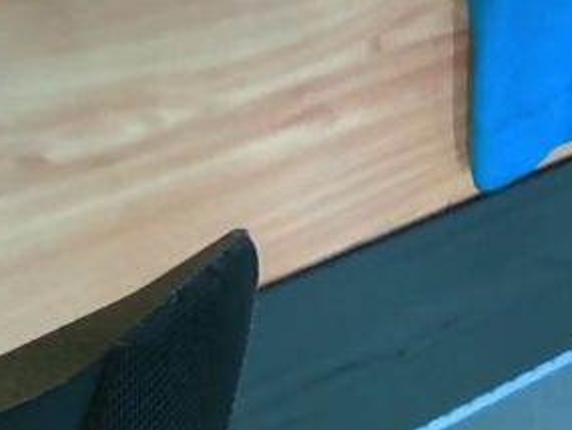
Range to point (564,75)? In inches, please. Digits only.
9
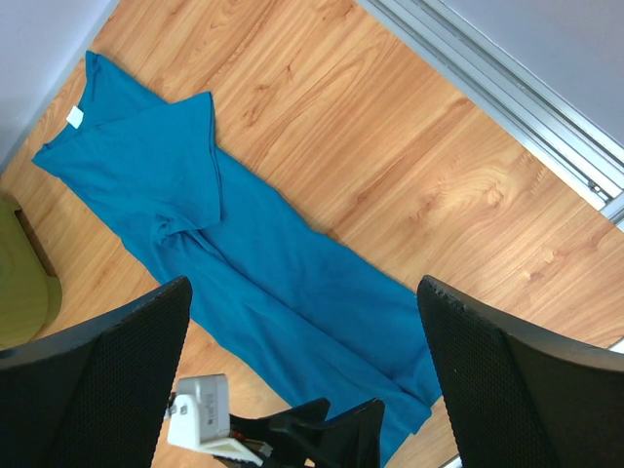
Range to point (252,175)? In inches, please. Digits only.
18
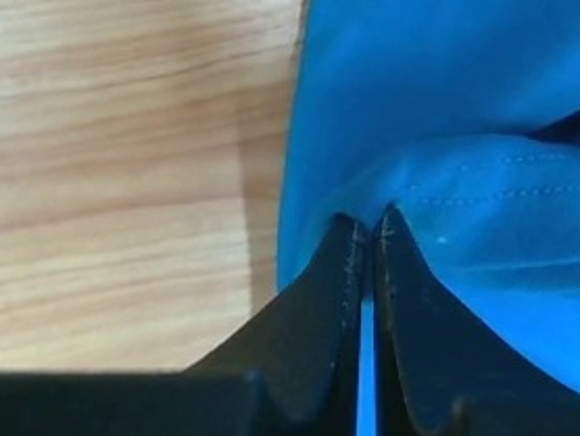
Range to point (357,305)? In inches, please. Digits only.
4
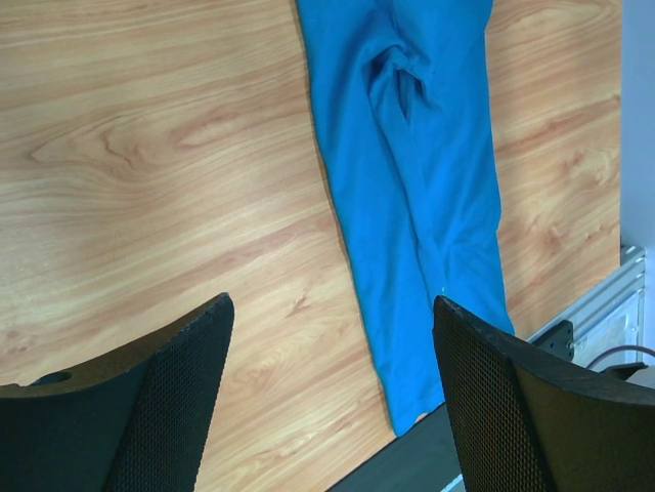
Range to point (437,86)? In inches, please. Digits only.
14
